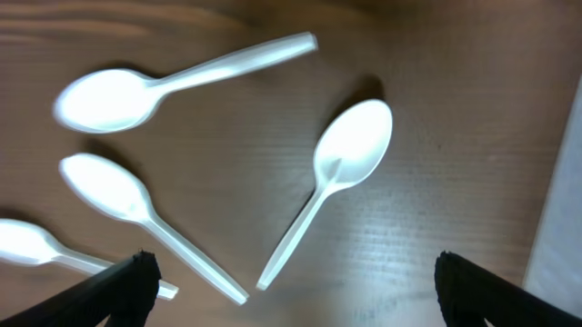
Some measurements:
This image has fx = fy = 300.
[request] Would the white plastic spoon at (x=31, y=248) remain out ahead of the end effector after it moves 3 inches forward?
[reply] Yes
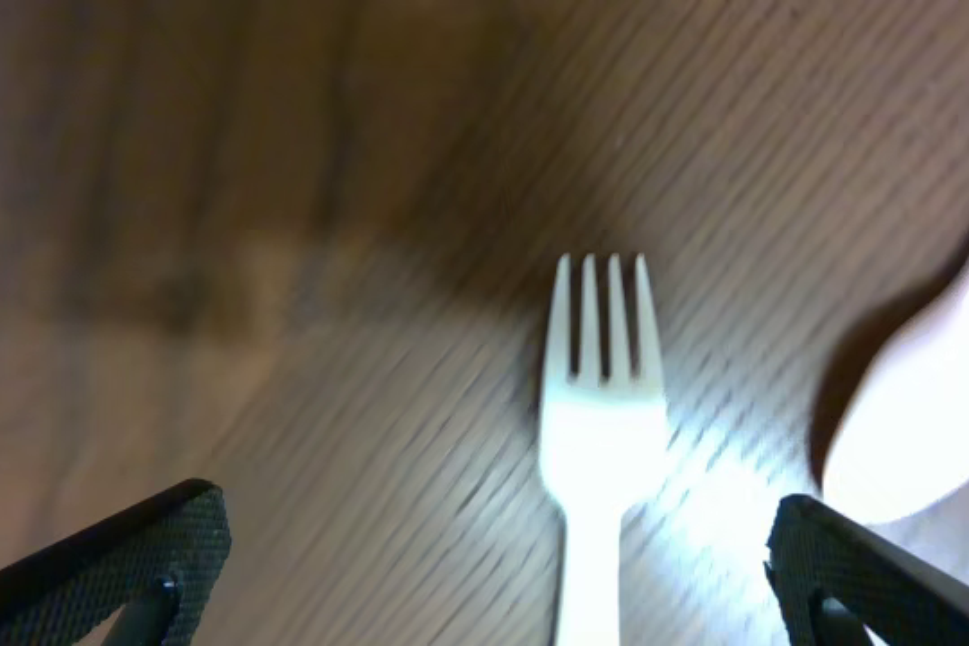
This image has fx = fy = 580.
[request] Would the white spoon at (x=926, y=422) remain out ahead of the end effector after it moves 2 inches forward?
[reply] No
